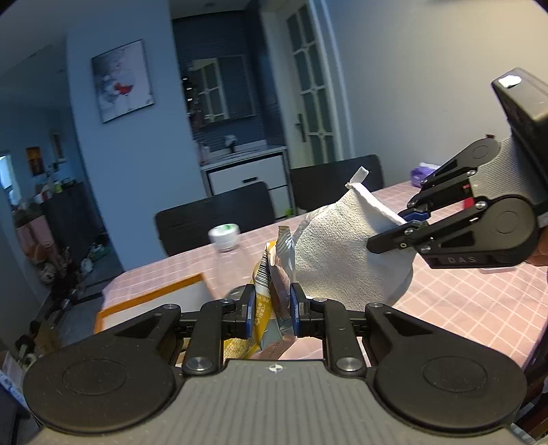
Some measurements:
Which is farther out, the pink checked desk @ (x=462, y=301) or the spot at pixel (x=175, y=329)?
the pink checked desk @ (x=462, y=301)
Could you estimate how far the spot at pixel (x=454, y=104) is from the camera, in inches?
26.8 in
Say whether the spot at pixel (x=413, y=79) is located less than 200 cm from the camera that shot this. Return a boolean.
true
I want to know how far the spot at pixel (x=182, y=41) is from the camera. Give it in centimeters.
178.5 cm
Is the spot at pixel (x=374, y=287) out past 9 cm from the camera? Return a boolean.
true
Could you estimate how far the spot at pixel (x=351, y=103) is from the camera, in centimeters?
121.3 cm
